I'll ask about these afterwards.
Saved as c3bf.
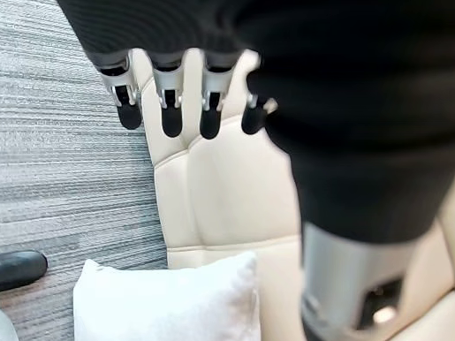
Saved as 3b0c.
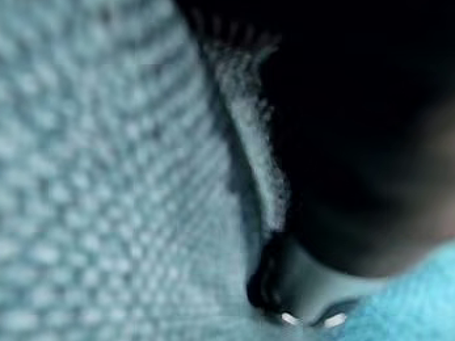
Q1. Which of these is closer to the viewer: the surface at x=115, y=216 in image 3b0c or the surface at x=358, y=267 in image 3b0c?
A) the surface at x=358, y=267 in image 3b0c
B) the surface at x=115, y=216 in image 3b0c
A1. B)

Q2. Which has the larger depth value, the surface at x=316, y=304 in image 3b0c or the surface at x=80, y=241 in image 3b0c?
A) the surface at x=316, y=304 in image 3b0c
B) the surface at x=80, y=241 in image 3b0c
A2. A)

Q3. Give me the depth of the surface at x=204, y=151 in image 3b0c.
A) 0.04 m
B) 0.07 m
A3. B)

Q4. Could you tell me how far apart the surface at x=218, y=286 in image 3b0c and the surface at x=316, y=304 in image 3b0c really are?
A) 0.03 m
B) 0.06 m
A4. A)

